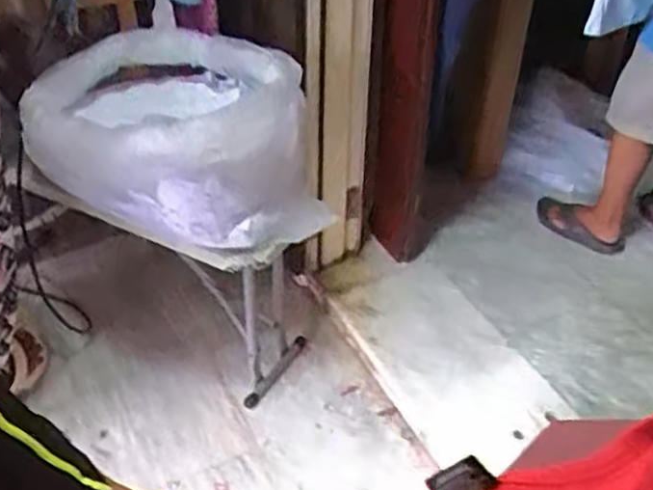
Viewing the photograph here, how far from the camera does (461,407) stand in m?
1.536

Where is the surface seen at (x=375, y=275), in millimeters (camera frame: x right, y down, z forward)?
(116, 73, 1795)

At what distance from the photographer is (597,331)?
1681 millimetres

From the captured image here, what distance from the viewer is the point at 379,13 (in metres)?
1.367

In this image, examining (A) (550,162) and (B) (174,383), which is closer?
(B) (174,383)

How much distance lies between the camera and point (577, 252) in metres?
1.913

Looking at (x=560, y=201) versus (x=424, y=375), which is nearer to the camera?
(x=424, y=375)

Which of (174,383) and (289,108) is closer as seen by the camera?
(289,108)

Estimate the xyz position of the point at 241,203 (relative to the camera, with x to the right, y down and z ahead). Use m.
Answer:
(-0.149, -0.073, 1.311)

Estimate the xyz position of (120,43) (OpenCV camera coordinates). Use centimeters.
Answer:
(-39.7, -38.8, 144.7)

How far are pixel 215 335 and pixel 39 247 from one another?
0.449 m

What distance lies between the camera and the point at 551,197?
2.290 metres

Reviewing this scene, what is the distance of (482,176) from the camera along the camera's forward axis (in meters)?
1.739

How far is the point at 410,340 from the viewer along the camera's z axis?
166.4 cm

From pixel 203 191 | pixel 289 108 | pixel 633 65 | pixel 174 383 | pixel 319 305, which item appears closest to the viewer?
pixel 203 191

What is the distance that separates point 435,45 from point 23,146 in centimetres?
80.4

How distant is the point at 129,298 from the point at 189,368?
237 mm

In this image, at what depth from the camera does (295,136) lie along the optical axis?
1.484m

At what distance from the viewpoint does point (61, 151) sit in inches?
54.31

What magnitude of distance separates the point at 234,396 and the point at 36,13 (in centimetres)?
84.2

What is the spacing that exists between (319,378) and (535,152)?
3.124ft

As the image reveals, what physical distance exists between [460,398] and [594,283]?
54.0 centimetres

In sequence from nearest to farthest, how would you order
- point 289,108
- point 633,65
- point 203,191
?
point 203,191 → point 289,108 → point 633,65
